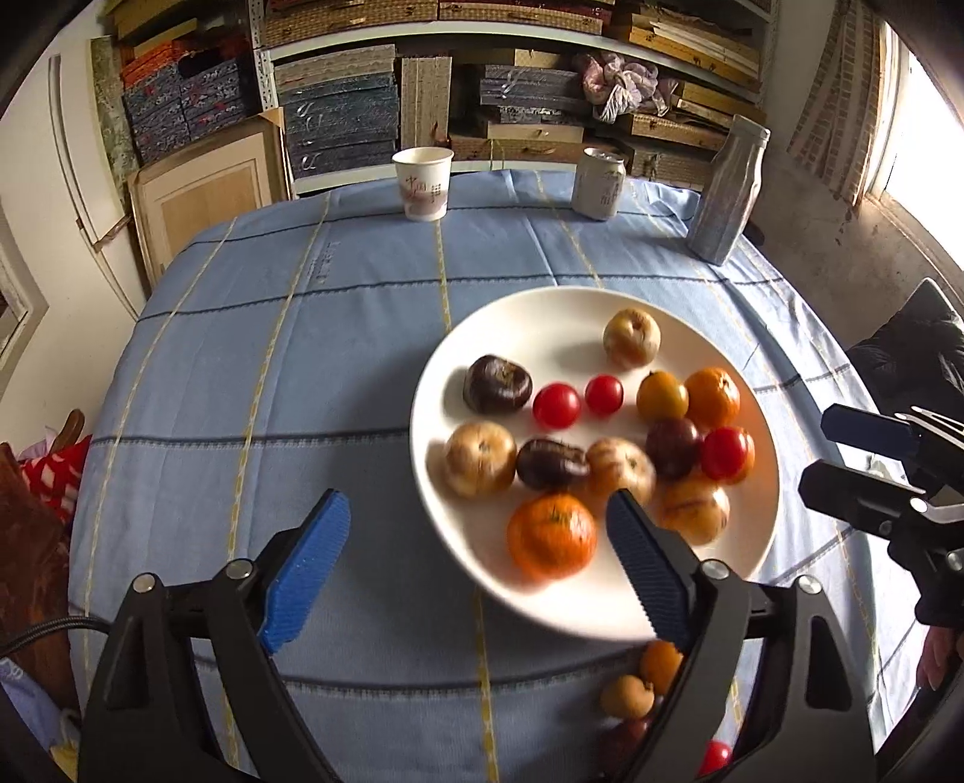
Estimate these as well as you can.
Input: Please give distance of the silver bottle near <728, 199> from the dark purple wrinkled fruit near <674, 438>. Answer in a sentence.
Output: From the silver bottle near <728, 199> to the dark purple wrinkled fruit near <674, 438> it is 36.2 cm.
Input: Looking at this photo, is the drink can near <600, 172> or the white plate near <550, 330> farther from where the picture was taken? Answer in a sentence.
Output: Between the drink can near <600, 172> and the white plate near <550, 330>, the greater distance from the camera belongs to the drink can.
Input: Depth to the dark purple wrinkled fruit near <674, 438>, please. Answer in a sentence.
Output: Looking through the camera, the dark purple wrinkled fruit near <674, 438> is about 19.9 cm away.
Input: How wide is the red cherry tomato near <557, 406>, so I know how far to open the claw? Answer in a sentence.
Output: The red cherry tomato near <557, 406> has a width of 3.0 cm.
